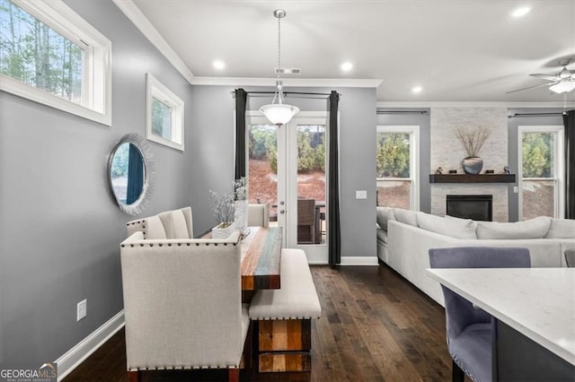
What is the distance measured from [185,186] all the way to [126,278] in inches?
116

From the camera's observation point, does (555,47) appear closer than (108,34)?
No

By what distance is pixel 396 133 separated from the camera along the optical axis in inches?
230

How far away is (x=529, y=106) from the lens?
5773mm

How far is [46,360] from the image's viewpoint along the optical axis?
169cm

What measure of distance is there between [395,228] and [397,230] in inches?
2.8

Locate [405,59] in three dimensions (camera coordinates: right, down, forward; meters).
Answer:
(1.61, -1.79, 3.77)

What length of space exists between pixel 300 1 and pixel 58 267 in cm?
283

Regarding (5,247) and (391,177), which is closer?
(5,247)

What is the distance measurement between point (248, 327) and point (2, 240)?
1400 millimetres

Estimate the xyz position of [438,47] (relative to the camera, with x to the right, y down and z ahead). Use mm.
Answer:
(1874, -1785, 3424)

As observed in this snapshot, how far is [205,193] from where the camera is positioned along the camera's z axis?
173 inches

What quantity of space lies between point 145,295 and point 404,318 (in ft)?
7.47

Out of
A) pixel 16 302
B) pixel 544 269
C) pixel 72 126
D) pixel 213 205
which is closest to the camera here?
pixel 544 269

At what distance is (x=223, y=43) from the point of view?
3314mm

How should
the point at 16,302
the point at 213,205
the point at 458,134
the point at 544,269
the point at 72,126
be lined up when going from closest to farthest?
the point at 544,269, the point at 16,302, the point at 72,126, the point at 213,205, the point at 458,134

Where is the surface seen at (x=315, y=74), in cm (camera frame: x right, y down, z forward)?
(43, -178, 422)

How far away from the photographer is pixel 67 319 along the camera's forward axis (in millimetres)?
1852

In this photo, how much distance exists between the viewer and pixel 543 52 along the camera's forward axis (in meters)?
3.58

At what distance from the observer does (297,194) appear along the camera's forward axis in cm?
449

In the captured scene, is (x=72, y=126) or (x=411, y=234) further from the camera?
(x=411, y=234)

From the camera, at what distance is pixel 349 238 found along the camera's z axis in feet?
14.6

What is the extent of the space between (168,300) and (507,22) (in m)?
4.04
